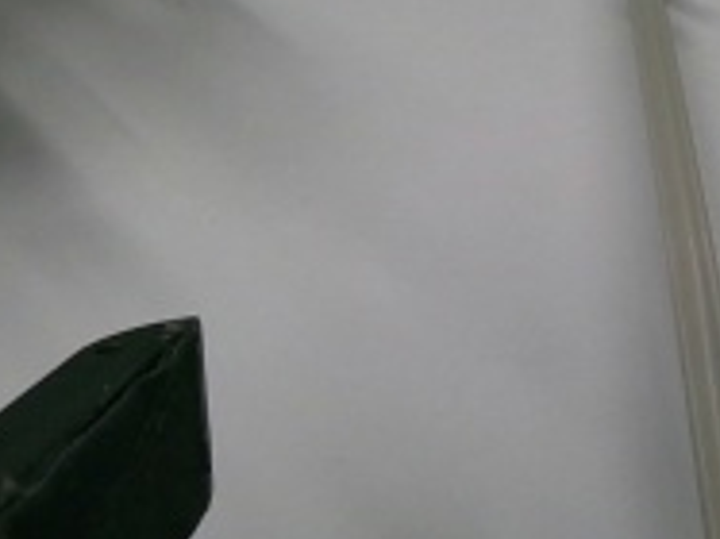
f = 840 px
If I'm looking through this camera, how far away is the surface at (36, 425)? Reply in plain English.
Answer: From where the picture was taken, the surface at (36, 425) is about 7.1 centimeters away.
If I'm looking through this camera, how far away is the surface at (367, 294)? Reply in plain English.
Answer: From where the picture was taken, the surface at (367, 294) is about 21.3 centimeters away.
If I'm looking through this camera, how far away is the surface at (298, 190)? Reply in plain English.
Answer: From where the picture was taken, the surface at (298, 190) is about 24.1 centimeters away.
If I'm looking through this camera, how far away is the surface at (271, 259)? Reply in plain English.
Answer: From where the picture was taken, the surface at (271, 259) is about 22.6 centimeters away.
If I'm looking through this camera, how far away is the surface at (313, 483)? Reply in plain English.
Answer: From where the picture was taken, the surface at (313, 483) is about 18.2 centimeters away.
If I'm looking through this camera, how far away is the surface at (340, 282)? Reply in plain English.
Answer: From where the picture was taken, the surface at (340, 282) is about 21.6 centimeters away.
